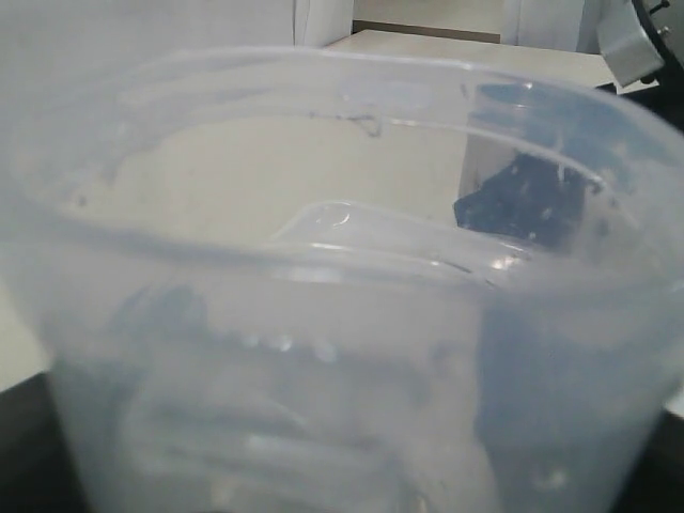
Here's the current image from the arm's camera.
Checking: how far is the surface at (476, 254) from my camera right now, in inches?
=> 14 inches
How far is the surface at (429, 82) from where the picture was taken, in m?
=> 0.67 metres
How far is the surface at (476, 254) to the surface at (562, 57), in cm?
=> 57 centimetres
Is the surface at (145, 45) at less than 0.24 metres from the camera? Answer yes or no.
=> no
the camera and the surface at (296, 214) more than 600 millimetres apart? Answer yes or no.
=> no
